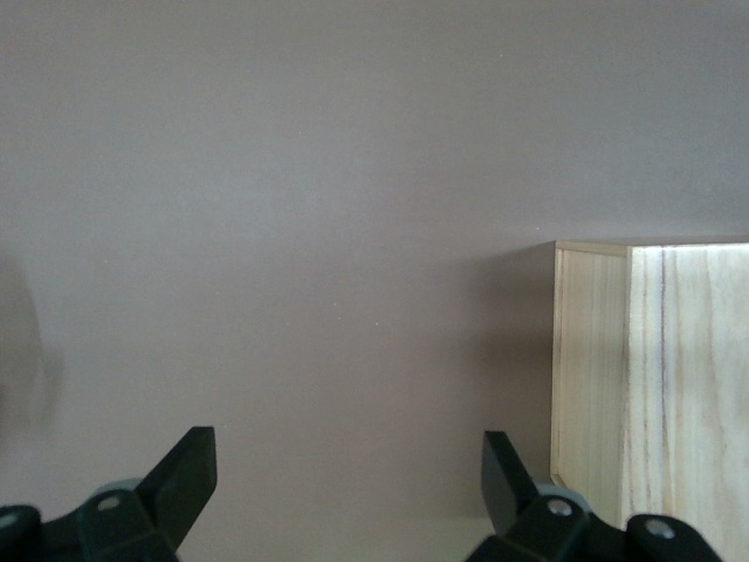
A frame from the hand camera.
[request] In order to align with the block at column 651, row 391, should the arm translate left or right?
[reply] right
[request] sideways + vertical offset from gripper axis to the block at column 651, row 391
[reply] right 27.0 centimeters and down 6.1 centimeters
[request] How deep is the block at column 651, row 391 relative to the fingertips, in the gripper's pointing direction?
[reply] 26.0 centimeters
